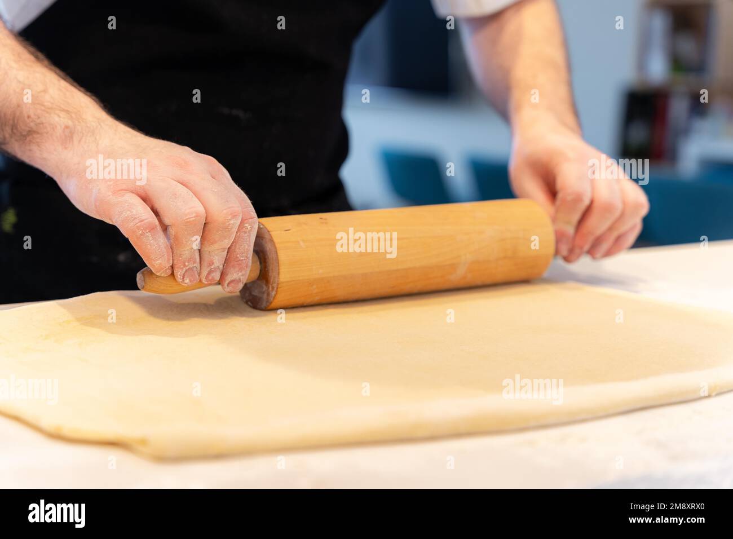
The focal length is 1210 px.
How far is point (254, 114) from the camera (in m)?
1.015
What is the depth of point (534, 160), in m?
1.031
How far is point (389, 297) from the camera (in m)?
0.883
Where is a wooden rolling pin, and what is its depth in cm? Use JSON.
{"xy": [387, 251], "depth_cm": 86.1}
